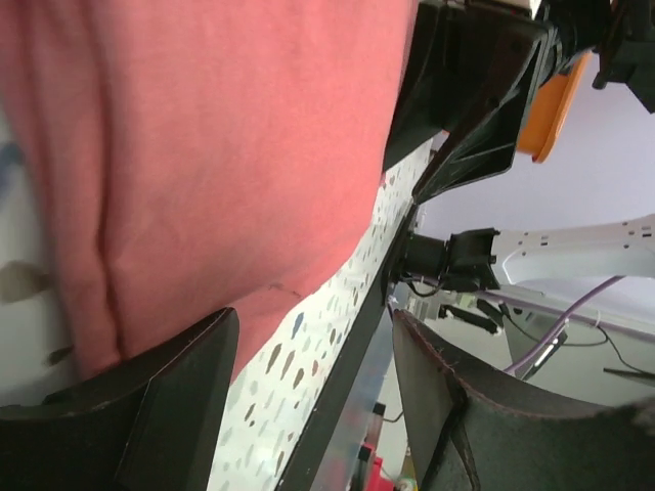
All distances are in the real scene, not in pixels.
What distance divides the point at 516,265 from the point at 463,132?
32.8cm

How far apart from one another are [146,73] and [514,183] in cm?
83.8

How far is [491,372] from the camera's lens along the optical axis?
0.285ft

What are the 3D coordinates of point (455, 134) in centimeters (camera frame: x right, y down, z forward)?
(8.0, -7.5, 26.2)

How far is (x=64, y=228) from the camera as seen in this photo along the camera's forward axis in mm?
81

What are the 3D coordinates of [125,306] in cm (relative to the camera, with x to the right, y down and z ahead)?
(-5.2, 1.4, 9.8)

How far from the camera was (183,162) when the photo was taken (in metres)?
0.10

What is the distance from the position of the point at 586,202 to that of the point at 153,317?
0.87 meters

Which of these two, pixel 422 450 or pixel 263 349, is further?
pixel 263 349

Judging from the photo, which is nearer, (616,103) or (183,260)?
(183,260)

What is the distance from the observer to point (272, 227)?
156mm

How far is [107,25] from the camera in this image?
73 mm

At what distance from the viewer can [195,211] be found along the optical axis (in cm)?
11.3

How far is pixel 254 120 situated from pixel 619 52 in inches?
11.39

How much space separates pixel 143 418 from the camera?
7.5 centimetres

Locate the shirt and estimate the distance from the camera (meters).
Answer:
(205, 133), 0.106 meters

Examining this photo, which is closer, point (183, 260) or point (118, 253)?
point (118, 253)

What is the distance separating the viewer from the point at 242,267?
0.14 m
